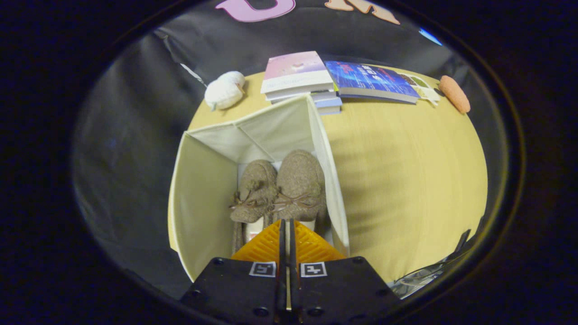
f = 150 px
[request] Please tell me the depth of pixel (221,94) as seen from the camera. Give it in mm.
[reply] 357
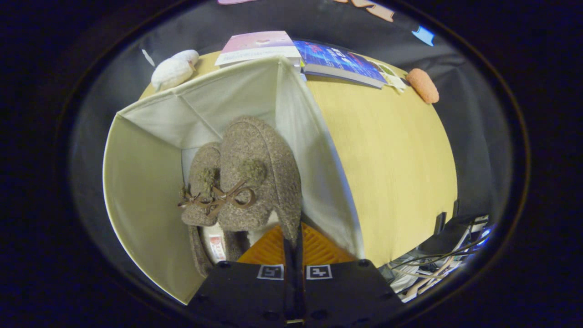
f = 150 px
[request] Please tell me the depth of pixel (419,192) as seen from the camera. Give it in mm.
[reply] 266
